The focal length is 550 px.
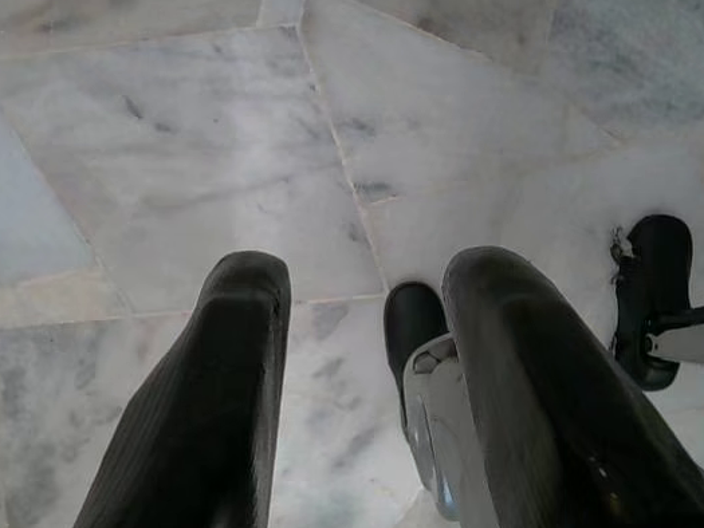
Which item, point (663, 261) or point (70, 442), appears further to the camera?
point (70, 442)

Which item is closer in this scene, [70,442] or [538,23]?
[538,23]

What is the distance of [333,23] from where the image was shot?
596mm

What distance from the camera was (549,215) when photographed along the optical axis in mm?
619

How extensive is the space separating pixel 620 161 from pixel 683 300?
6.47 inches

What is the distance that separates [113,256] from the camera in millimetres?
639

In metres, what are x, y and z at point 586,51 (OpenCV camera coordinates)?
(0.260, -0.236, 0.596)

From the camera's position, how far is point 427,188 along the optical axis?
2.027ft

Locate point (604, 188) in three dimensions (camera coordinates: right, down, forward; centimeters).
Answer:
(28.4, -8.6, 61.5)

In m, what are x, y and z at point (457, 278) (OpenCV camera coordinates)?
(0.019, 0.002, 0.099)

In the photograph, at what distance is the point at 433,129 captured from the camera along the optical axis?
0.609 metres

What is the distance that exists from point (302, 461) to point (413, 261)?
279 millimetres

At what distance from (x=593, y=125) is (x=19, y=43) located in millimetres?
666

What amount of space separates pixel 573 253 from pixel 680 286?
11.0cm

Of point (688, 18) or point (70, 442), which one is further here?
point (70, 442)

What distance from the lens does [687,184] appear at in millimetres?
613

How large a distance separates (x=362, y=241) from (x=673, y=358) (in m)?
0.331

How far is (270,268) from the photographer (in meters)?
0.094

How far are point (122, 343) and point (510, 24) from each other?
584mm

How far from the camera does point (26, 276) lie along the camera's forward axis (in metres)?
0.646

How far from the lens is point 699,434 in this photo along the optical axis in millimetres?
652
